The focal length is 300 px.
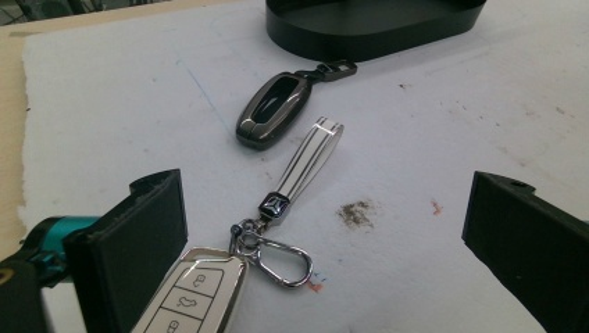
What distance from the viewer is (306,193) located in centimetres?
20.2

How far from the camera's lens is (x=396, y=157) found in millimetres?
228

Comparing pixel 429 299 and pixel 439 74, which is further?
pixel 439 74

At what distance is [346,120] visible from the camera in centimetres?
25.2

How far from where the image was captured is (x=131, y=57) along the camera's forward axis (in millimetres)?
296

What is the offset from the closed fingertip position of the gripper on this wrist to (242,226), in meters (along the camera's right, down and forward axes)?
(-0.039, 0.027, 0.057)

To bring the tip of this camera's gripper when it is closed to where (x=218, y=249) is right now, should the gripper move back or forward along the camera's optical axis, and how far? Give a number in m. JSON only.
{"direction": "forward", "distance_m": 0.045}

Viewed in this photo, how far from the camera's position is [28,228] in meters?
0.17

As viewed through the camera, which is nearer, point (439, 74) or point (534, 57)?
point (439, 74)

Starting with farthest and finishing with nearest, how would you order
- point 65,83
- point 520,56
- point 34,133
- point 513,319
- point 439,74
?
point 520,56 → point 439,74 → point 65,83 → point 34,133 → point 513,319

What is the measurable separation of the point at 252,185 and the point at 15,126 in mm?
194

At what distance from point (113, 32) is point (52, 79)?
0.309 feet

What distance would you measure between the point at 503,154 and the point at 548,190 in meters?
0.04

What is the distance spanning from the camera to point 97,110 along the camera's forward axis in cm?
24.4

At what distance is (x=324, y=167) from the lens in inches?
8.56

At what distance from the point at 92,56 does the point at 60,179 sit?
159mm

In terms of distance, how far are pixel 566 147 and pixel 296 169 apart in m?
0.23

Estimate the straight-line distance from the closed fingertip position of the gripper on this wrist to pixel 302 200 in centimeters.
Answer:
8.6

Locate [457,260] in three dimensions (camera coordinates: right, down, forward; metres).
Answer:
(0.096, 0.055, 0.176)

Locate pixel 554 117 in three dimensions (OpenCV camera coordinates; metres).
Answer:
(0.237, -0.045, 0.272)

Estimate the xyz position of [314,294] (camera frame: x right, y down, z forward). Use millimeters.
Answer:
(11, 68, 159)

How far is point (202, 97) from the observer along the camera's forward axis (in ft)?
0.86

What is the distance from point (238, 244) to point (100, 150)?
13.2 centimetres

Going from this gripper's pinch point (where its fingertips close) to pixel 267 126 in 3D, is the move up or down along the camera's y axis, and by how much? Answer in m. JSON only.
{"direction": "up", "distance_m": 0.036}

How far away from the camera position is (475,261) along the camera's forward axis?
17.7cm

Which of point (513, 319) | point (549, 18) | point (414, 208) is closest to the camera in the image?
point (513, 319)

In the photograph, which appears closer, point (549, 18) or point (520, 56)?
point (520, 56)
